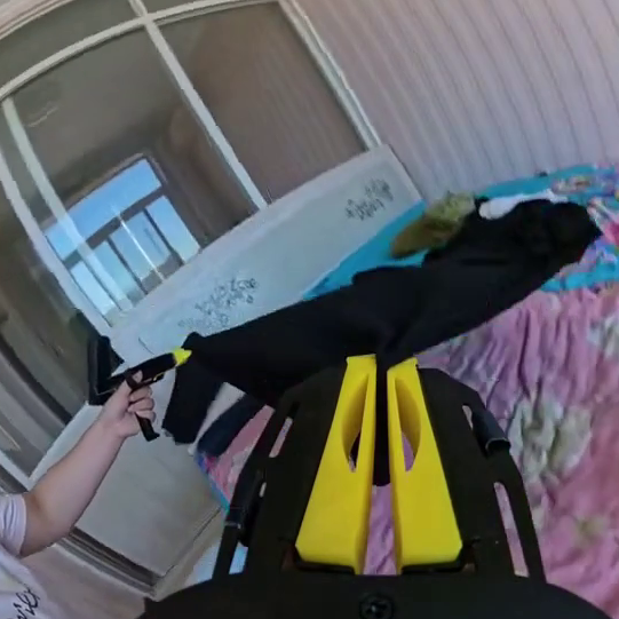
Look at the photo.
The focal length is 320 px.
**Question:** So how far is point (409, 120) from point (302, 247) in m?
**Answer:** 0.96 m.

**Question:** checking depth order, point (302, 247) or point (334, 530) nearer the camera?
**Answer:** Point (334, 530).

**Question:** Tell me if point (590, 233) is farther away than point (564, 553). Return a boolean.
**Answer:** True

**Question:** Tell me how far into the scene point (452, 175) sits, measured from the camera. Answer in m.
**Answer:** 1.65 m.

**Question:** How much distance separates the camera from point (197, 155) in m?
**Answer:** 1.49 m.

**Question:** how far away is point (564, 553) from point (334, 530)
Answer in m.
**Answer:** 0.38 m.

